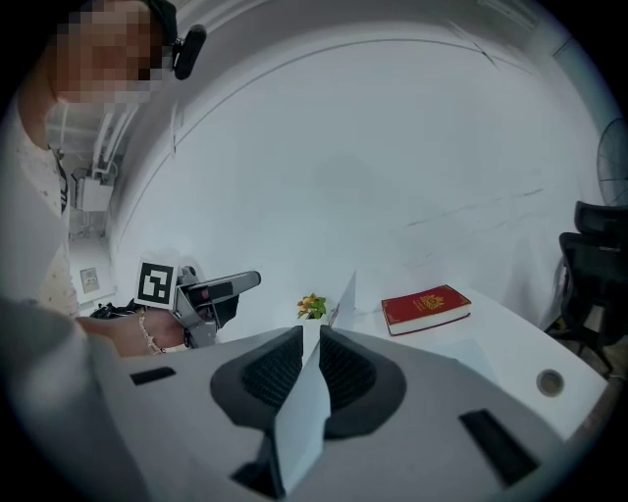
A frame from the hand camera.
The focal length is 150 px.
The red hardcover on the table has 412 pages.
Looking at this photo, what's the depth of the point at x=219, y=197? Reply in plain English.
The depth is 66.3 cm.
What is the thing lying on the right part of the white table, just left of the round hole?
It's a thick red book with gold decoration on its cover.
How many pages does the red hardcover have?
412 pages
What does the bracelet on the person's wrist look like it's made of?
Light-coloured beads, it seems
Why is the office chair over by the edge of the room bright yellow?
The office chair isn't yellow; it's black.
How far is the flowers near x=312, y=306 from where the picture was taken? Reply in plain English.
Approximately 53.9 cm.
